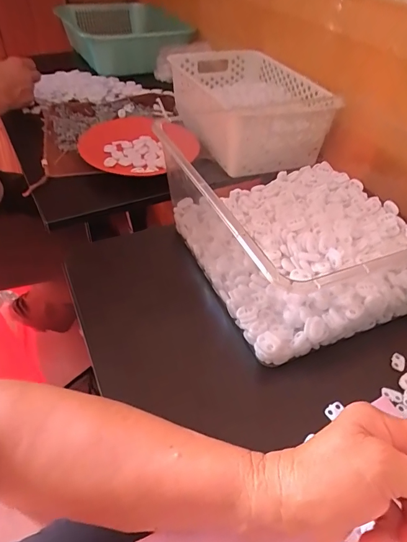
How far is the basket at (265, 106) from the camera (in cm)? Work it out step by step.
Edges: (175, 105), (341, 105)
Physical span ≈ 30.5 cm
Span in the image = 341 - 175 = 166 px
Focal length ≈ 380 px
Distance from the camera = focal length · physical span / span in the image = 380 · 30.5 / 166 = 69.8 cm
